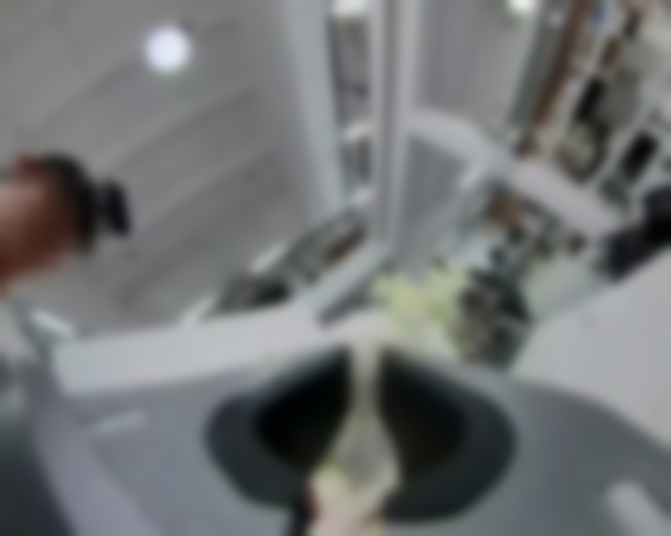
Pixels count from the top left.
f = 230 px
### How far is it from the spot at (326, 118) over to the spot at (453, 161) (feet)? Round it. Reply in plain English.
Straight-line distance, the spot at (326, 118) to the spot at (453, 161): 13 ft.

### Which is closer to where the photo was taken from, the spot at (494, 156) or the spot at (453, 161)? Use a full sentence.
In the comparison between the spot at (494, 156) and the spot at (453, 161), the closer to the camera is the spot at (494, 156).

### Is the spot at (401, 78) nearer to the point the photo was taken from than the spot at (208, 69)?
Yes

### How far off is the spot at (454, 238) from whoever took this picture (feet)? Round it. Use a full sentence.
The spot at (454, 238) has a depth from the camera of 22 ft.

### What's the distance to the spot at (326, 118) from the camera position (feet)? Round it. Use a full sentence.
The depth of the spot at (326, 118) is 19 ft.

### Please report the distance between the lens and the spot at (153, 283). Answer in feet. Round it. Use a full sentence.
From where the picture was taken, the spot at (153, 283) is about 19 ft away.

